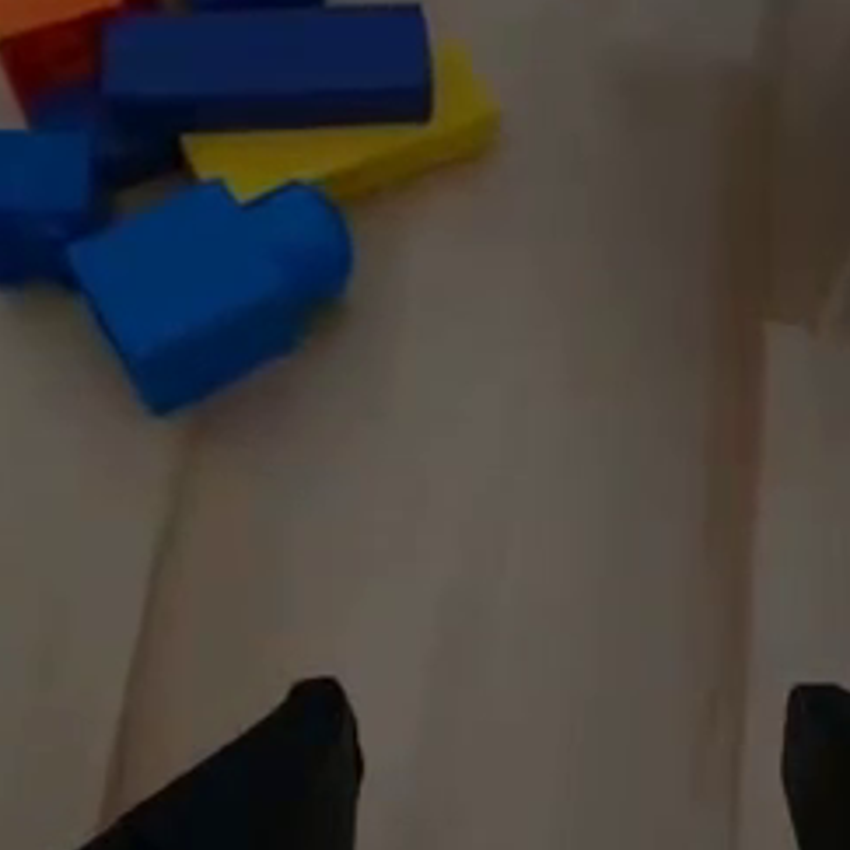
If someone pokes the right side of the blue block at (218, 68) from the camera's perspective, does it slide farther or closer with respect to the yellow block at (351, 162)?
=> Farther.
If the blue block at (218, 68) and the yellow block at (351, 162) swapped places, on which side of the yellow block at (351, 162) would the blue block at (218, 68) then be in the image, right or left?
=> Right.
